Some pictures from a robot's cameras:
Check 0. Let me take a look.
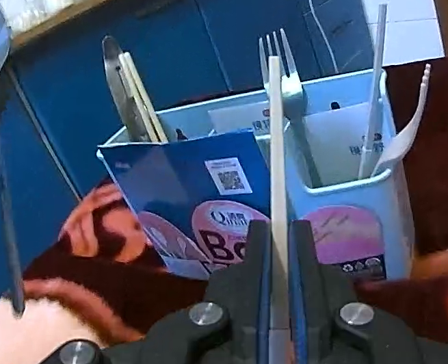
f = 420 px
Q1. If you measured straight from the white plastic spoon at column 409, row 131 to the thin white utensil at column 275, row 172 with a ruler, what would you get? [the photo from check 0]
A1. About 9.6 cm

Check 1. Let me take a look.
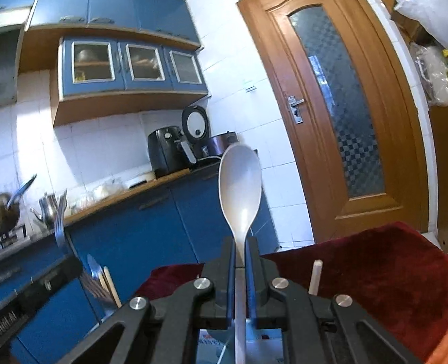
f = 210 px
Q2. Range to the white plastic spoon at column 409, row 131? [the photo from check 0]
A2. About 19.3 cm

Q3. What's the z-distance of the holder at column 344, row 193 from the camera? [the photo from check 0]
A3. About 21.3 cm

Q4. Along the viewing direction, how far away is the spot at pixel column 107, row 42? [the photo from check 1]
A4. About 86.5 cm

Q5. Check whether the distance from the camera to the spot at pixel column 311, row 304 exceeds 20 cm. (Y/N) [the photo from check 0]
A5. N

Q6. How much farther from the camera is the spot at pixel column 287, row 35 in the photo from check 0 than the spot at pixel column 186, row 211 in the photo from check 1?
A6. 25.4 cm

